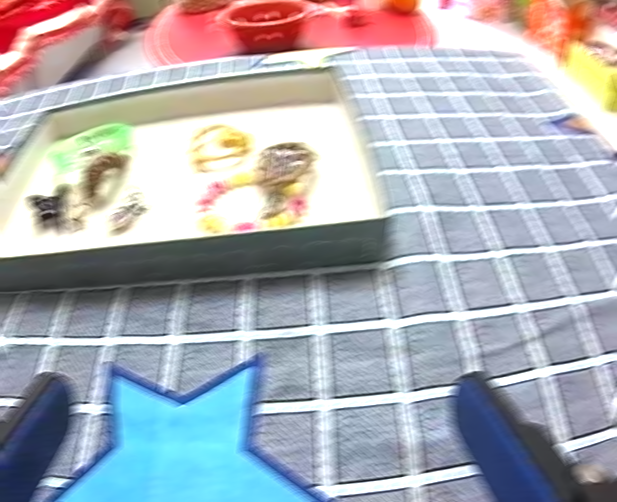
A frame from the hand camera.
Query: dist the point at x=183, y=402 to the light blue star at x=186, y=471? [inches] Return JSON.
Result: {"answer_in": 1.4}
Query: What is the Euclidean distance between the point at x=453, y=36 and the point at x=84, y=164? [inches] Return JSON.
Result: {"answer_in": 85.3}
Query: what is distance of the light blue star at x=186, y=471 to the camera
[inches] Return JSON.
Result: {"answer_in": 7.2}
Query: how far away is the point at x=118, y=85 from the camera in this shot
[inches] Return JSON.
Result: {"answer_in": 19.0}
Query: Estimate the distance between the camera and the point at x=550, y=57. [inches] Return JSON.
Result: {"answer_in": 73.3}
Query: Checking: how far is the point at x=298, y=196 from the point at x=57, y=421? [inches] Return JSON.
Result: {"answer_in": 9.1}
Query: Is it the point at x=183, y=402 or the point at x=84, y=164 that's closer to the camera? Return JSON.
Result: {"answer": "point at x=183, y=402"}
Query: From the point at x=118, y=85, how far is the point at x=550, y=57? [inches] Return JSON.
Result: {"answer_in": 84.4}
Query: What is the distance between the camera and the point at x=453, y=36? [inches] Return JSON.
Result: {"answer_in": 78.8}
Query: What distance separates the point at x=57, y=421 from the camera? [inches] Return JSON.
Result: {"answer_in": 3.4}
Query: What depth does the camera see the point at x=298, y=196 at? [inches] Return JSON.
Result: {"answer_in": 11.7}
